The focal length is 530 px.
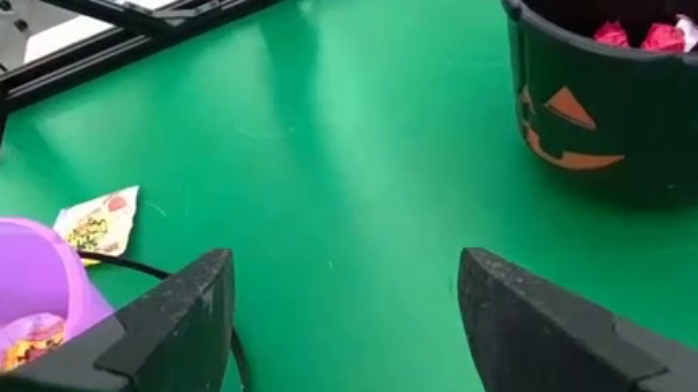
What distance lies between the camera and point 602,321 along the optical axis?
7.7cm

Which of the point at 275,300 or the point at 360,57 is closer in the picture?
the point at 275,300

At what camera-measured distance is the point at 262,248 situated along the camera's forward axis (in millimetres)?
393

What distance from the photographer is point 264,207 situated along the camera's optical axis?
418 millimetres

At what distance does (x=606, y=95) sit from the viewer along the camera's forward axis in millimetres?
275

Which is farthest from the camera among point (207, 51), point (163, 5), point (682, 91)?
point (163, 5)

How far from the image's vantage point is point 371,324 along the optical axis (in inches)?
13.32

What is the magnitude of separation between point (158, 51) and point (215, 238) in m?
0.312

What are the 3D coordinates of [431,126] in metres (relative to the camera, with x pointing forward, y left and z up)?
(0.438, -0.066, 0.057)

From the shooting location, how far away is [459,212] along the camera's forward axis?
380 mm

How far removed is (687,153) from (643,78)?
62 mm

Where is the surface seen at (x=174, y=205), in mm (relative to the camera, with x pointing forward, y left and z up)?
(439, 149, -8)

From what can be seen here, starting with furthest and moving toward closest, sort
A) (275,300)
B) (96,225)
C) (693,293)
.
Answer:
(96,225) > (275,300) > (693,293)

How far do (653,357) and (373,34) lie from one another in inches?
19.83

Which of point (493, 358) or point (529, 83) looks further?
point (529, 83)

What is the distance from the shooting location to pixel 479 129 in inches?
16.78

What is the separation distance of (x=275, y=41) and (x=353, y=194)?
0.801 feet

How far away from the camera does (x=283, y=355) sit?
0.336 meters

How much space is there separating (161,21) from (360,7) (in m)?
0.228

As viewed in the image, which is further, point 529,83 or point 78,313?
point 529,83

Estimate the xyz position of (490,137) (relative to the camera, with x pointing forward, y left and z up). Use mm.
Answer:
(418, -107, 45)

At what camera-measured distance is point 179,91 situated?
0.547 meters

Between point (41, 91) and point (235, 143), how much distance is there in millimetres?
296
